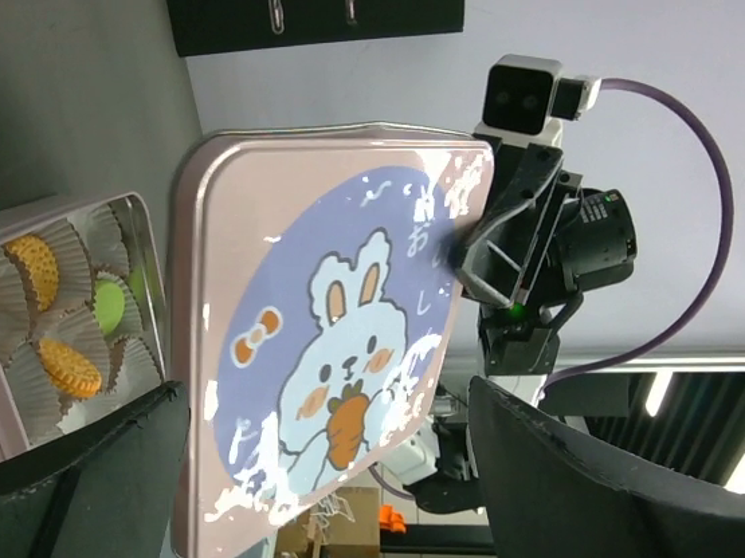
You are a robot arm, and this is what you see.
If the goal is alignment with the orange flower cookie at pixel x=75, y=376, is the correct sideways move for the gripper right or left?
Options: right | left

left

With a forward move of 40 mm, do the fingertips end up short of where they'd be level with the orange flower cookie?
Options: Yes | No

Yes

